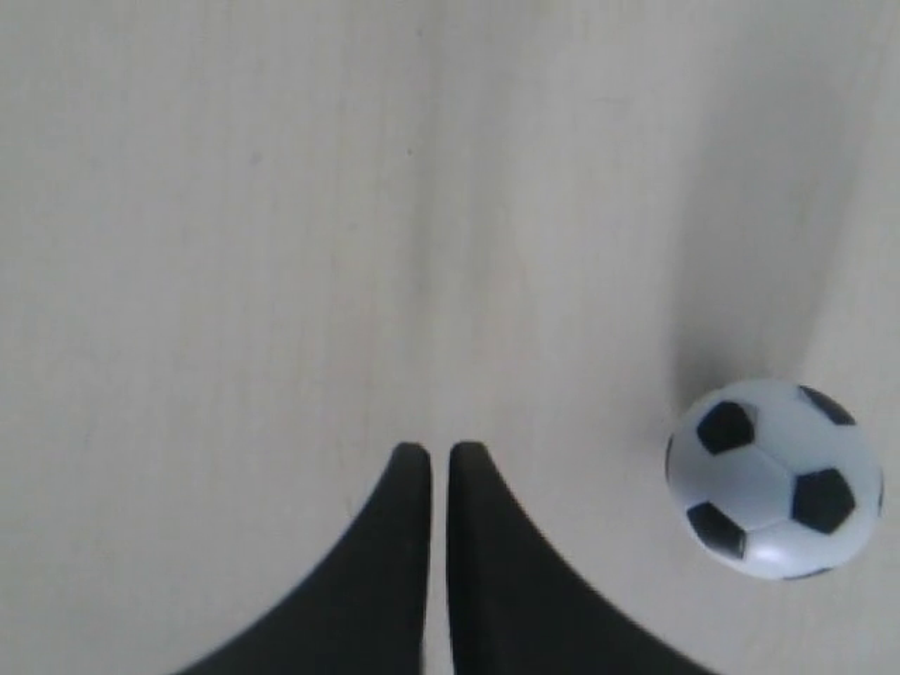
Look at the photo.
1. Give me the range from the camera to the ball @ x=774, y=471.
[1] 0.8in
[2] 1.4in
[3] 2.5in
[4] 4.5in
4
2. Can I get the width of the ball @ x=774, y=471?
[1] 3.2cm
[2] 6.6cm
1
